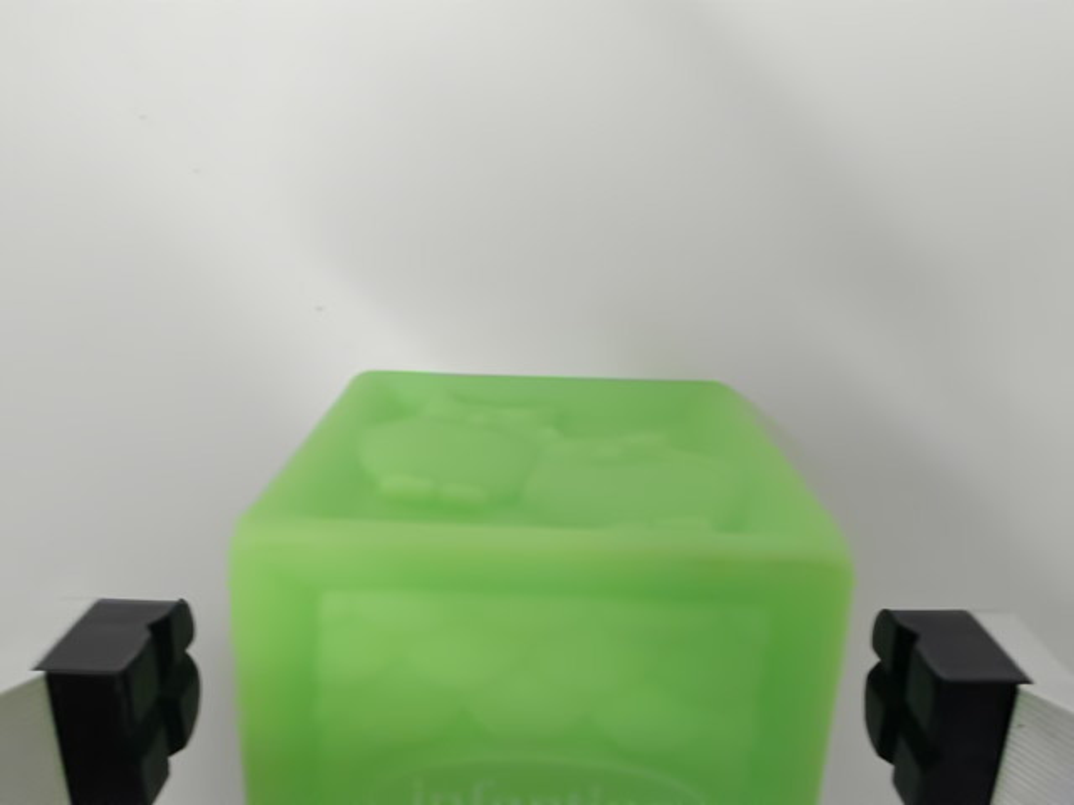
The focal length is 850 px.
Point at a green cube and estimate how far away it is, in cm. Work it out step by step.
Position in the image: (521, 591)
Opposite edges: (232, 588), (849, 588)
Apparent size = 849 - 232 = 617 px
Real size: about 5.4 cm
Depth = focal length * real size / apparent size = 850 * 5.4 / 617 = 7.4 cm
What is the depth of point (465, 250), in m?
0.114
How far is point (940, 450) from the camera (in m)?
0.122
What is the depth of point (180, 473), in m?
0.123
